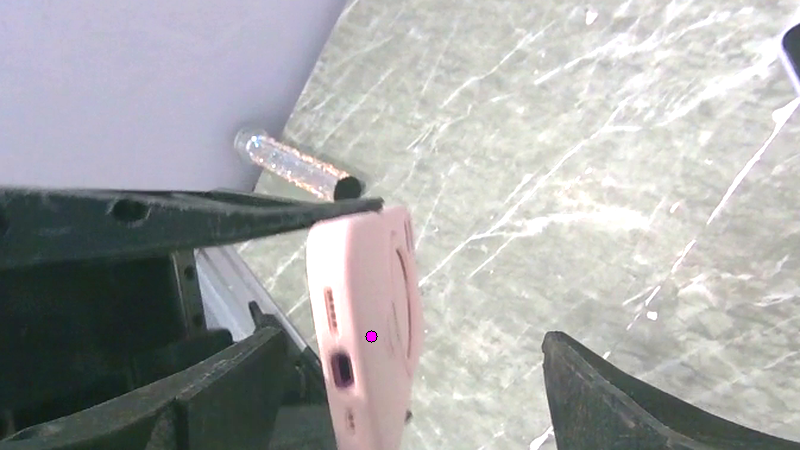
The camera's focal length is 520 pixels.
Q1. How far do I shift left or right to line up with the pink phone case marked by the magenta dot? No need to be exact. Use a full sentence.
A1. In the left-right direction, the pink phone case marked by the magenta dot is displaced from the claw by 1 centimetre left.

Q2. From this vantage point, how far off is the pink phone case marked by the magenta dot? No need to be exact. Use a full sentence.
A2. The camera is separated from the pink phone case marked by the magenta dot by 14 centimetres.

